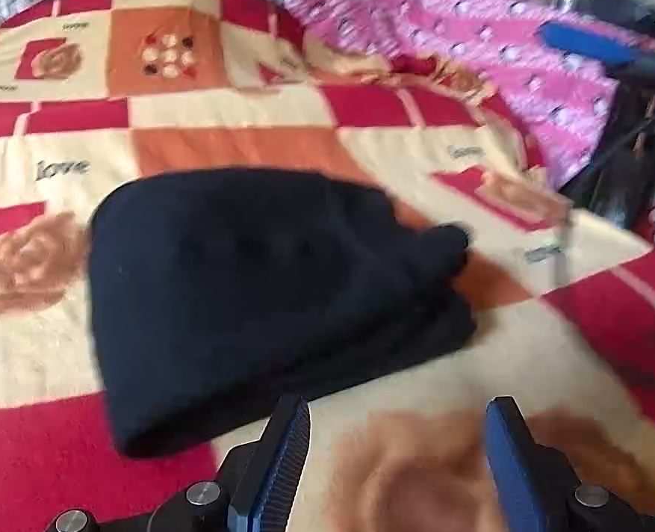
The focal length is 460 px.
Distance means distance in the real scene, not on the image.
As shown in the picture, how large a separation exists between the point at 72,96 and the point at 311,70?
1.997ft

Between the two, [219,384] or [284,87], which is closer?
[219,384]

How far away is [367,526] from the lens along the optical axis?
172mm

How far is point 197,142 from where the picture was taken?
0.46 metres

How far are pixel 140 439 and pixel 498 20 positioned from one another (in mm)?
1224

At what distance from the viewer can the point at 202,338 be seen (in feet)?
0.68

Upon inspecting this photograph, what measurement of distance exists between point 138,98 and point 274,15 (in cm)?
68.5

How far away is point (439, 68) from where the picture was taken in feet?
3.82

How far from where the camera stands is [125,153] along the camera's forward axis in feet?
1.38

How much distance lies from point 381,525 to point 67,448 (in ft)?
0.48

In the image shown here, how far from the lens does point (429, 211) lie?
0.44m

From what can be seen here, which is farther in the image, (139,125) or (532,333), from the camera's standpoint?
(139,125)

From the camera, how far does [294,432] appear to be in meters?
0.10

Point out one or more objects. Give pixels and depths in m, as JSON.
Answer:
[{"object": "black pants", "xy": [269, 297], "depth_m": 0.233}, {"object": "pink patterned quilt", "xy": [478, 28], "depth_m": 1.084}]

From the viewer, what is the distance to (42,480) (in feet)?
0.51

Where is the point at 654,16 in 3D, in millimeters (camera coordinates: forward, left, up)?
(165, -159, 133)

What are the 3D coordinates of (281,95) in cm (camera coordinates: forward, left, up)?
(55.2, 6.3, 21.4)

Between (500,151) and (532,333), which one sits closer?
(532,333)
